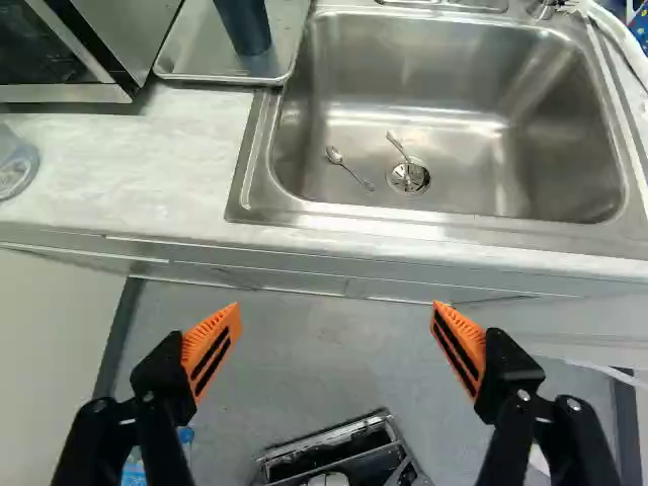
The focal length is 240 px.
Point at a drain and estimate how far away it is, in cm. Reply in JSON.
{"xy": [408, 177], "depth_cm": 59.0}
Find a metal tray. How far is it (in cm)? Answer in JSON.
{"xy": [196, 53], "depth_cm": 42.9}
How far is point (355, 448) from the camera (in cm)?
93.5
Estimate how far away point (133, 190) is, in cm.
36.7
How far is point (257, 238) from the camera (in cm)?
34.3
